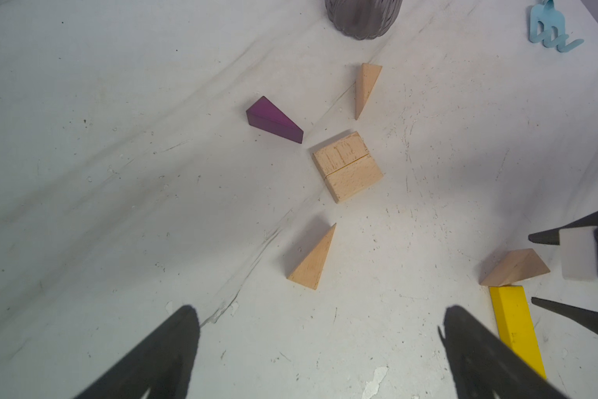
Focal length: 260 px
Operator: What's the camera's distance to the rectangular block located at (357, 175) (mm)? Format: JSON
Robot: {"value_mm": 282}
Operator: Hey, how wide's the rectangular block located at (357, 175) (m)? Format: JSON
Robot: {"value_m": 0.029}
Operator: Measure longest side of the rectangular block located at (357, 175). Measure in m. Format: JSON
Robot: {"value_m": 0.059}
